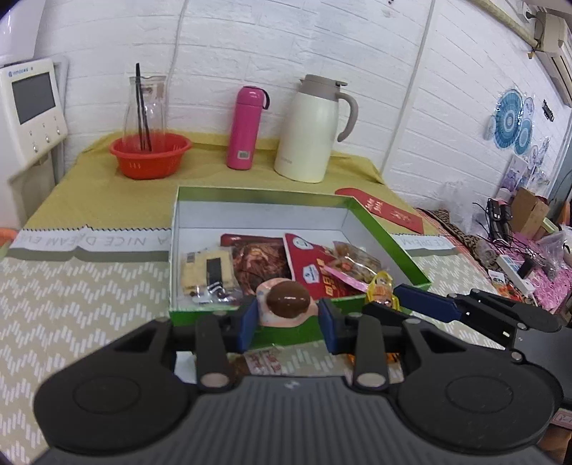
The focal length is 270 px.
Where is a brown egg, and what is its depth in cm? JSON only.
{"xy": [288, 299], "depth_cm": 14.4}
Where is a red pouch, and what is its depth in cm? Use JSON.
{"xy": [307, 261], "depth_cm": 32.3}
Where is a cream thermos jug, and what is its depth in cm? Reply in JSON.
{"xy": [311, 129], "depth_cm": 57.2}
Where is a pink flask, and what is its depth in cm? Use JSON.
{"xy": [247, 129], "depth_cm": 56.3}
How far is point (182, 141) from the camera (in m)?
0.539
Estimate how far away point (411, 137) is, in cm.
78.7
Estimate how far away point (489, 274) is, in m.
0.638
